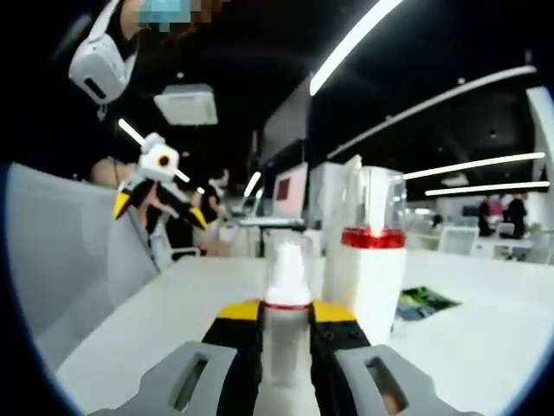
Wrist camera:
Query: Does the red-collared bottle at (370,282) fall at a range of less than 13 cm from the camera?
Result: Yes
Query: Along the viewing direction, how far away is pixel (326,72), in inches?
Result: Maybe 62.2 in.
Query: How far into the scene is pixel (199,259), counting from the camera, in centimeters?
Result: Around 50.7 cm.
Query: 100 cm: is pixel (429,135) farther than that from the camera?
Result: Yes
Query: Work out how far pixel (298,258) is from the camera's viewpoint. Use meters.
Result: That's 0.099 m.
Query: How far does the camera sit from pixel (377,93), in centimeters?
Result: 214.4 cm from the camera.
